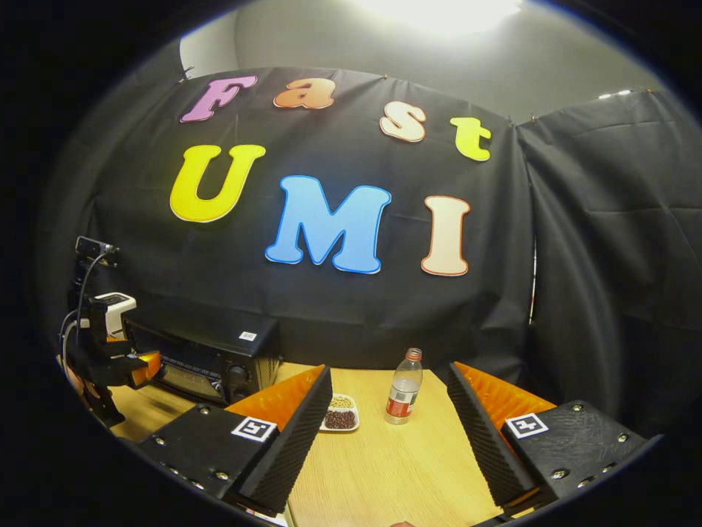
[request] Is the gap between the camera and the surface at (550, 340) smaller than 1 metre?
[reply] Yep
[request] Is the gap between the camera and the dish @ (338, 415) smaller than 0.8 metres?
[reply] Yep
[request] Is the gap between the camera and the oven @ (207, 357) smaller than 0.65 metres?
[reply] Yep
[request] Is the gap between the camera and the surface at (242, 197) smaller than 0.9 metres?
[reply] Yep
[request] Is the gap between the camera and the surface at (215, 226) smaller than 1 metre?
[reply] Yep
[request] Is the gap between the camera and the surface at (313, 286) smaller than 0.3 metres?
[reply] Nope
